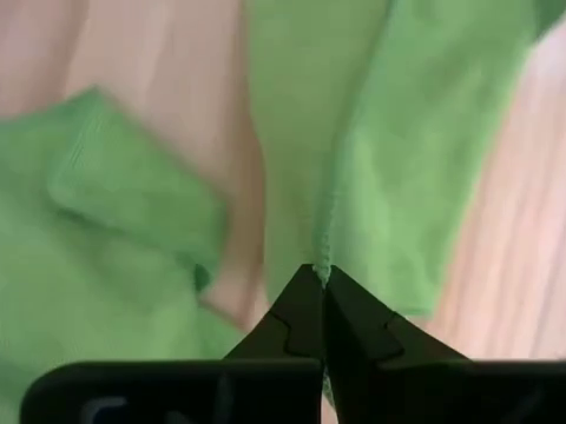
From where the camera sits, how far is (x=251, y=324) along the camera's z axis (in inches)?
9.87

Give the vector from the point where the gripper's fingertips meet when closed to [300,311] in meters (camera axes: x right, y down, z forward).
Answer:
(-0.009, 0.000, -0.034)

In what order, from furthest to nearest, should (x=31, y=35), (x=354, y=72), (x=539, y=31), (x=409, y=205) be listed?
(x=539, y=31)
(x=409, y=205)
(x=354, y=72)
(x=31, y=35)

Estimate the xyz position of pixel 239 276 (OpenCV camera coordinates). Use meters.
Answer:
(-0.027, 0.041, 0.246)

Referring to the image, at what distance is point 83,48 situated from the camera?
0.214m

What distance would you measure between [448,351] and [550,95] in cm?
34.1

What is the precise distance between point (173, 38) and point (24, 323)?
0.587ft

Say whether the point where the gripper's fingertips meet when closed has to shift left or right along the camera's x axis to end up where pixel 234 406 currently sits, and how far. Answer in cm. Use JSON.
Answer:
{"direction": "left", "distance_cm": 1.7}

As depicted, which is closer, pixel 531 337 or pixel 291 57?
pixel 291 57

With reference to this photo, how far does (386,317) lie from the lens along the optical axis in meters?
0.073

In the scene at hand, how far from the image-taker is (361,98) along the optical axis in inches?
9.78

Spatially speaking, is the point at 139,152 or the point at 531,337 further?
the point at 531,337

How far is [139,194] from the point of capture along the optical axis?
0.214 metres

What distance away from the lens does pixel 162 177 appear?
0.721 ft

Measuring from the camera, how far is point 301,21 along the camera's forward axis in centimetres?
24.2

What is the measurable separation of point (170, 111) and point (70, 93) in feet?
0.176

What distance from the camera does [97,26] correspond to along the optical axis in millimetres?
215

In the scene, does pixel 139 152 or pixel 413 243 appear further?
pixel 413 243

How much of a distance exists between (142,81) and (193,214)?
0.083 m

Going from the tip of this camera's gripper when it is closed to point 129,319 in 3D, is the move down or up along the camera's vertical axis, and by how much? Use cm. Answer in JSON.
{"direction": "down", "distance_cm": 4.3}

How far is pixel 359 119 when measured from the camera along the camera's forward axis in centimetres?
24.7

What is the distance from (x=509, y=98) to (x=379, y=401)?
0.316 meters

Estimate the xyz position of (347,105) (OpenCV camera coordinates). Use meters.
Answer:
(0.041, -0.068, 0.245)

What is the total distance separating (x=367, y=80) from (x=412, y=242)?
4.62 inches

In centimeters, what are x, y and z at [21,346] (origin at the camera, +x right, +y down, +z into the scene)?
(-13.8, 7.2, 20.3)

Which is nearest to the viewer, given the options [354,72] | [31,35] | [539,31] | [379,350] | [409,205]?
[379,350]

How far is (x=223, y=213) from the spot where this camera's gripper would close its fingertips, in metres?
0.139
